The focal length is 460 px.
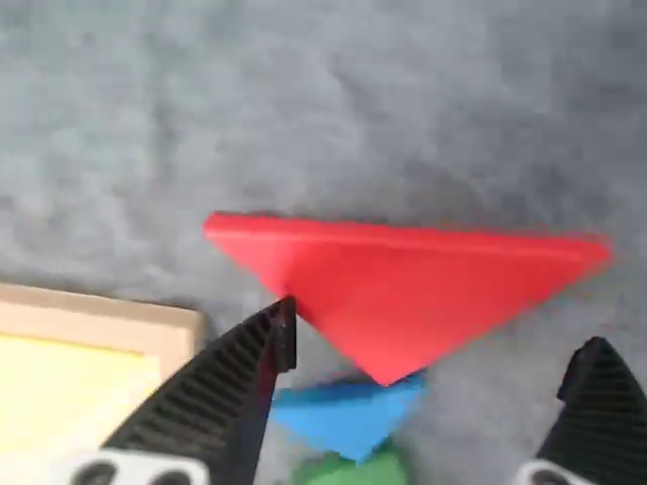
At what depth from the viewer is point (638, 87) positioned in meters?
0.095

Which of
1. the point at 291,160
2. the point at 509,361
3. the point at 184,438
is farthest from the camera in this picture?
the point at 509,361

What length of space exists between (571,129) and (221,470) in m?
0.096

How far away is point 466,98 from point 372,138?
2.1 cm

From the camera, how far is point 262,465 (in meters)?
0.149

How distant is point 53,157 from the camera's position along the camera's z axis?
10.6cm

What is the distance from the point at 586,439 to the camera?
3.21 inches

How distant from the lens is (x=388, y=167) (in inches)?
4.10

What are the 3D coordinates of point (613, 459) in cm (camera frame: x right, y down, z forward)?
(5.0, 3.8, 7.7)

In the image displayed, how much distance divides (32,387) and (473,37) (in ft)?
0.466

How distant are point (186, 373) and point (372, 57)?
0.075 m

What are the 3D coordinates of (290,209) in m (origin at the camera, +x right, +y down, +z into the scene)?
(-0.007, -0.007, 0.109)

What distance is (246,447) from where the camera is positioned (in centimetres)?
9.0

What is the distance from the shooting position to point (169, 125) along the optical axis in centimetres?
10.2

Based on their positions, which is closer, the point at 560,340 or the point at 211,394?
the point at 211,394

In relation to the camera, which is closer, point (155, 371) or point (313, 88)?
point (313, 88)

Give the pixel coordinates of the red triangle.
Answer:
(405, 279)

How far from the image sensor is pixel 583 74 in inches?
3.71
